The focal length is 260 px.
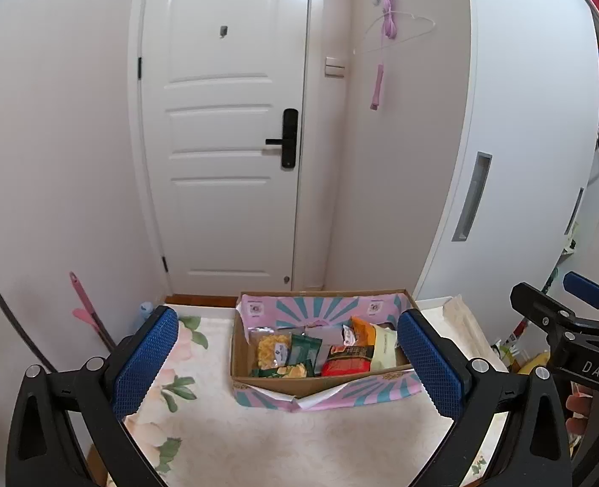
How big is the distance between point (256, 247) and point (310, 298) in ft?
3.162

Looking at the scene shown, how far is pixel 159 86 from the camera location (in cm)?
87.4

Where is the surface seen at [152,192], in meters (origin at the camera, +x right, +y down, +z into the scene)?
(-0.729, -0.250, 1.137)

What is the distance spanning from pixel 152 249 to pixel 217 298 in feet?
1.620

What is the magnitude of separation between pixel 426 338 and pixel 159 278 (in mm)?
1585

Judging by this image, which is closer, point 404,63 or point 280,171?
point 404,63

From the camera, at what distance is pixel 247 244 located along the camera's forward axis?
4.476ft

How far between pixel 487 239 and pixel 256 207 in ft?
3.306

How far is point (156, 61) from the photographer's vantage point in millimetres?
805

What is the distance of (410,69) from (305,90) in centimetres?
59.6

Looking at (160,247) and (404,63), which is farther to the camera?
(160,247)

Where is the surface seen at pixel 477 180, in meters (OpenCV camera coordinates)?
(0.356, -0.121, 0.421)

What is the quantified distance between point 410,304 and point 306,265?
1.058 metres

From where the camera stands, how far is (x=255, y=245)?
136.9cm

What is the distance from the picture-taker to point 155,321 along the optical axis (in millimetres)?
86

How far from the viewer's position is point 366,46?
2.312 feet

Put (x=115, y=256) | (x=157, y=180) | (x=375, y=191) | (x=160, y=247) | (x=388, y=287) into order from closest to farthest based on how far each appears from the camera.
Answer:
(x=388, y=287)
(x=375, y=191)
(x=115, y=256)
(x=157, y=180)
(x=160, y=247)

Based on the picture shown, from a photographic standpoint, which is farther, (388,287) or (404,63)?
(388,287)

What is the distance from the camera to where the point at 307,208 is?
1.281 m

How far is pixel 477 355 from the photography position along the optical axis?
0.417 meters

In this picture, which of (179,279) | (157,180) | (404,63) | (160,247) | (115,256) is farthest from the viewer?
(179,279)

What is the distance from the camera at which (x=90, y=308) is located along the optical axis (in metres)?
0.455

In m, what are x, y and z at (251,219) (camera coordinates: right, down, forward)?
(-0.240, -0.117, 1.288)
